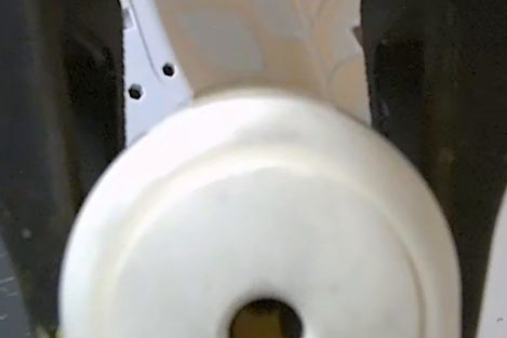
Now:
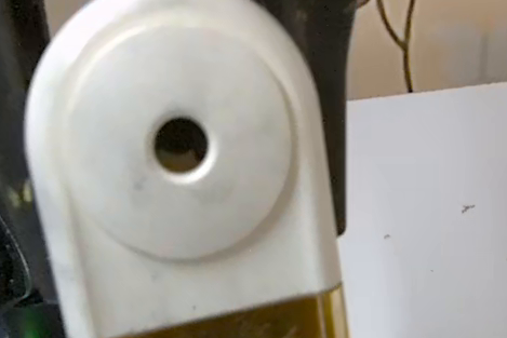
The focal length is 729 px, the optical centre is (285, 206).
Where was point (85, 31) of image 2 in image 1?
moved
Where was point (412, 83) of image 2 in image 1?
hidden
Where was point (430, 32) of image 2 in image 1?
out of view
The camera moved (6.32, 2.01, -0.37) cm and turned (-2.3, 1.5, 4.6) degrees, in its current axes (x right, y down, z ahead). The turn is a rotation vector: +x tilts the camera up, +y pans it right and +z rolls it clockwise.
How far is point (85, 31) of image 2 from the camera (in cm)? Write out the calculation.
Same point in image 1: it moved, so can't triangulate
Depth by eye ≈ 12.7 cm
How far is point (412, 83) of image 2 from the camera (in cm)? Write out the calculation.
Same point in image 1: hidden, so can't triangulate
Depth by eye ≈ 67.4 cm
